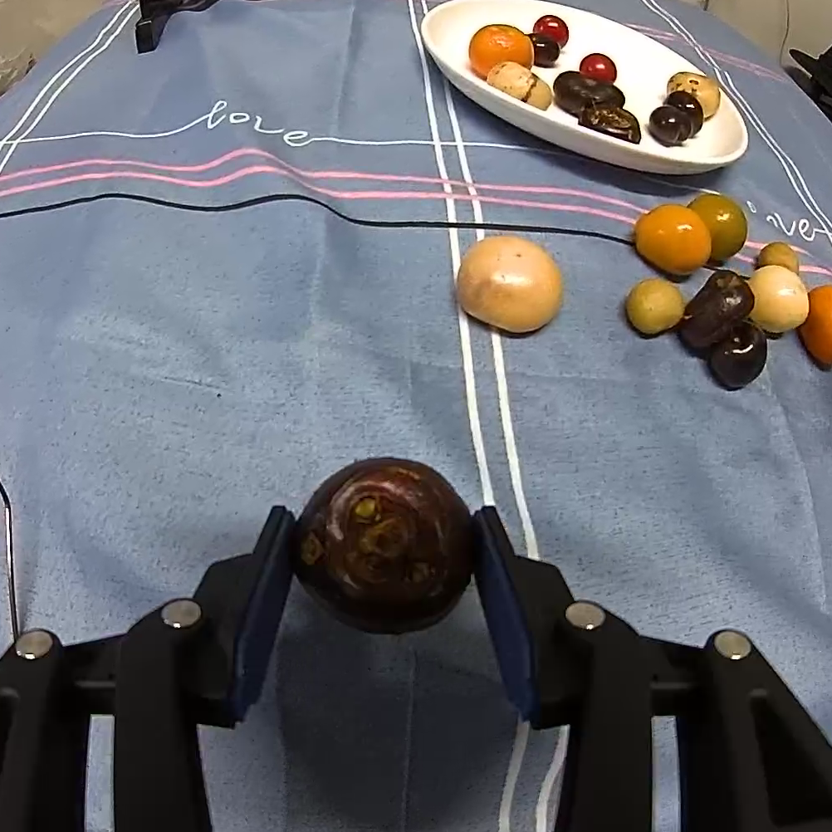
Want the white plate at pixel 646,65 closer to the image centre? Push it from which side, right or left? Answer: right
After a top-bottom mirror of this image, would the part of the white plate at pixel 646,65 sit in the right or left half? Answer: right
